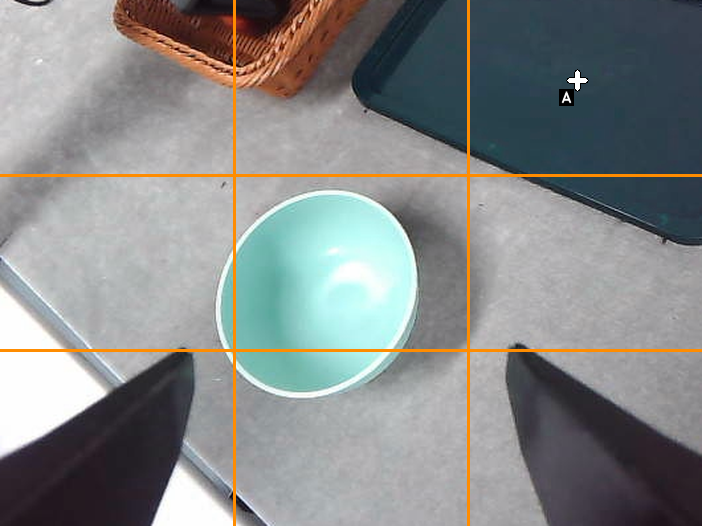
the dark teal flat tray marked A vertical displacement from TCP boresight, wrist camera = 1.8 centimeters up
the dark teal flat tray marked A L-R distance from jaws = 14.7 centimeters right
